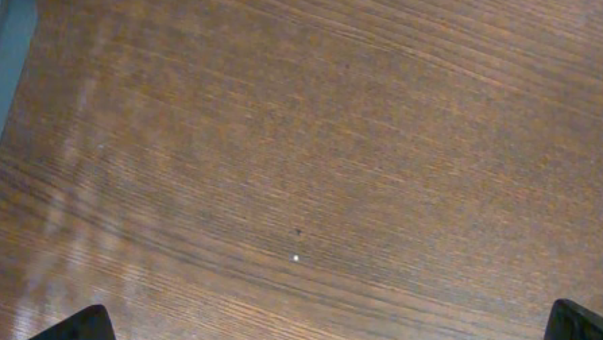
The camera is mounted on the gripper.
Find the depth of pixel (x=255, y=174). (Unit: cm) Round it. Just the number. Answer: 28
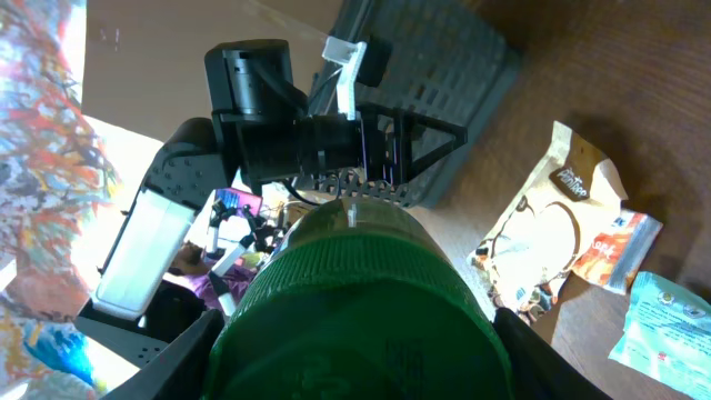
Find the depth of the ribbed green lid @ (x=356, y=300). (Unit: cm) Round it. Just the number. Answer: 7
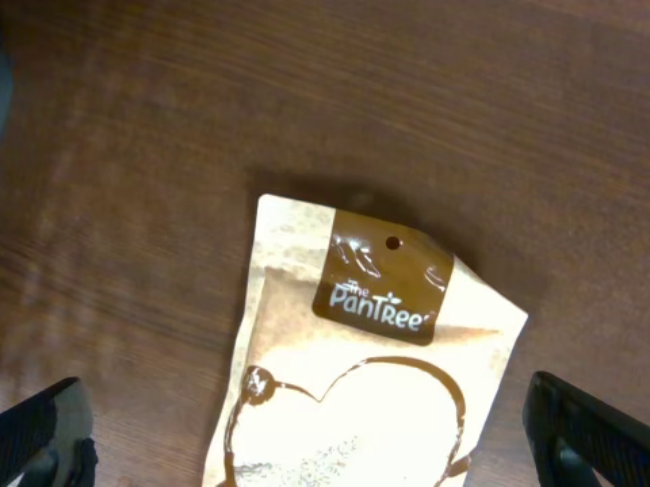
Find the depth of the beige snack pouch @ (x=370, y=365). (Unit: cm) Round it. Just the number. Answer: 25
